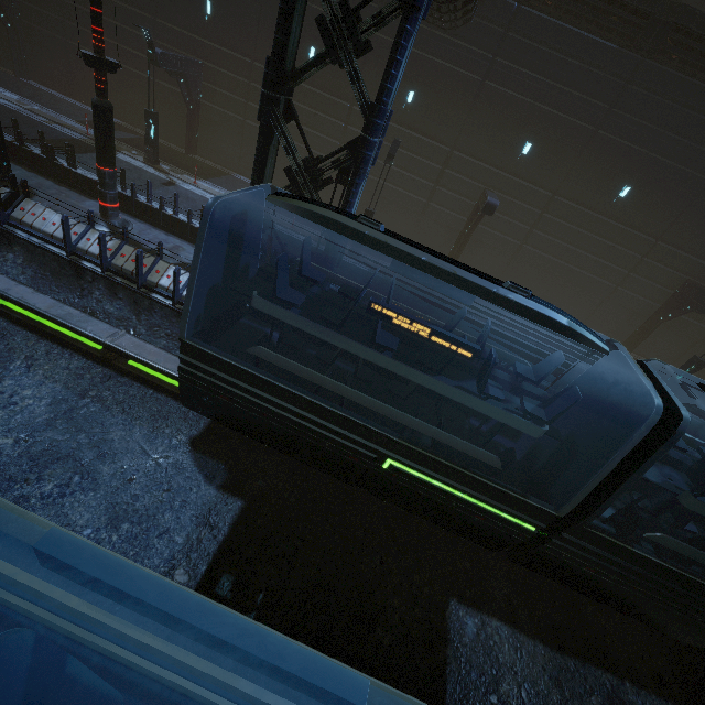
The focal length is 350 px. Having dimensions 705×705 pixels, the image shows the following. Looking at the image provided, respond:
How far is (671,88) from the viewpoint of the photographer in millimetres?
15719

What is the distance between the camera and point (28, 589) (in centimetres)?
244

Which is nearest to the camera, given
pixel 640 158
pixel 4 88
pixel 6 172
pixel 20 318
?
pixel 20 318

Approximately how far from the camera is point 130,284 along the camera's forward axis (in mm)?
10711

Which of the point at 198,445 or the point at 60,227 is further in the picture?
the point at 60,227

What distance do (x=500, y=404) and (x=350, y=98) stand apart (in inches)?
772

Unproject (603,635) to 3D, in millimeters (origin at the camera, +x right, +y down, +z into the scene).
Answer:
(6037, 6807, 8492)

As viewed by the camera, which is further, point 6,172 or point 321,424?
point 6,172

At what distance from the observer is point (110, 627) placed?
2377 millimetres

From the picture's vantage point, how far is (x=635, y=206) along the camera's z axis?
18406 millimetres

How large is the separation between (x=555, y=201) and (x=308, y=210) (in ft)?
60.4

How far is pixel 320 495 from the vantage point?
28.8 feet

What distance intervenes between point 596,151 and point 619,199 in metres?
2.87

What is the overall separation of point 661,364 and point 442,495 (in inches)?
922

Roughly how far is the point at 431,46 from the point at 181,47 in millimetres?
13975

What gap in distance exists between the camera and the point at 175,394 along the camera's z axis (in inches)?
373

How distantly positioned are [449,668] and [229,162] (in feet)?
85.7

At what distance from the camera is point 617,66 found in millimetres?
15805

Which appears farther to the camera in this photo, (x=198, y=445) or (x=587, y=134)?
(x=587, y=134)

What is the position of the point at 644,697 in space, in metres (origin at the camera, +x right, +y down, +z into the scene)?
(6.41, 7.57, 7.72)

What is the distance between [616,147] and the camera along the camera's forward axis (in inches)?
678

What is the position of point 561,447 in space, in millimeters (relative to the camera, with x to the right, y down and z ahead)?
(4298, 1962, 7258)

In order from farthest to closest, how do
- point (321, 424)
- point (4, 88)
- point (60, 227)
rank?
point (4, 88) → point (60, 227) → point (321, 424)
